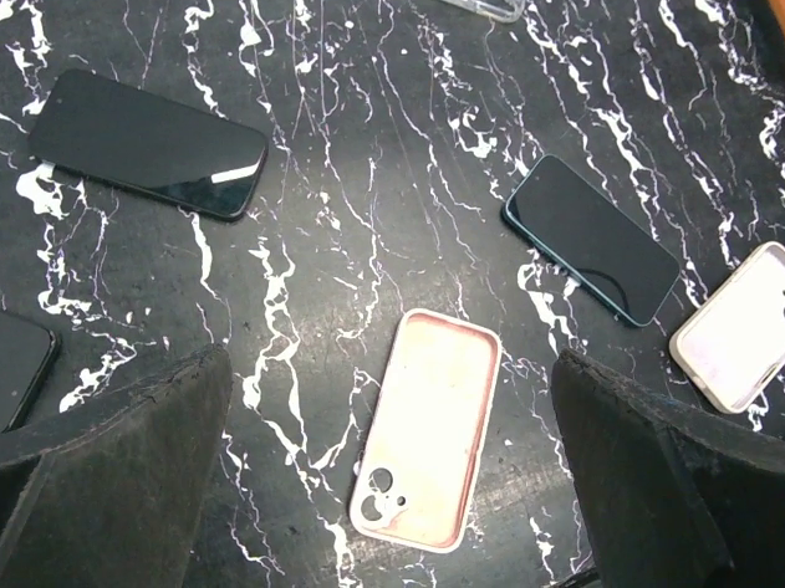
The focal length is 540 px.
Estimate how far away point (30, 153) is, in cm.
35.3
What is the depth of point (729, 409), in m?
0.406
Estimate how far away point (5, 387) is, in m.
0.314
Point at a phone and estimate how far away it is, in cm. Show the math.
Pixel: (560, 214)
Opposite edges: (522, 182), (665, 300)
Span in the image = √((665 - 522)² + (300 - 182)²) = 185 px
True span ≈ 14.9 cm
Distance from the camera = focal length · true span / span in the image = 540 · 14.9 / 185 = 43.5 cm
